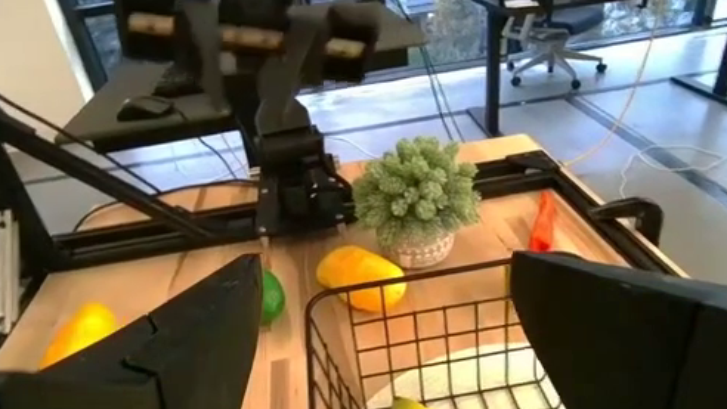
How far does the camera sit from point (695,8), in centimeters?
383.3 centimeters
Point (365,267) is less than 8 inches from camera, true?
no
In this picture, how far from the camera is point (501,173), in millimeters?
731 millimeters
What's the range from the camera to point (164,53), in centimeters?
33.9 centimeters
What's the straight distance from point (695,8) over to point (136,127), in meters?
4.481 meters
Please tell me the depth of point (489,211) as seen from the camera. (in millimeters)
664 millimeters
